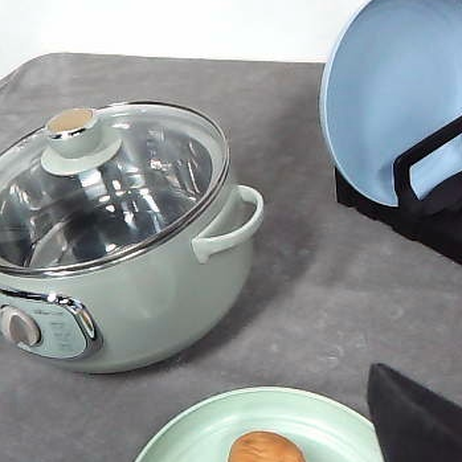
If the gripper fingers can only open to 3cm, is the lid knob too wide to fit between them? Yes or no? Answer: Yes.
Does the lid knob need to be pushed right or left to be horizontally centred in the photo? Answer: Right.
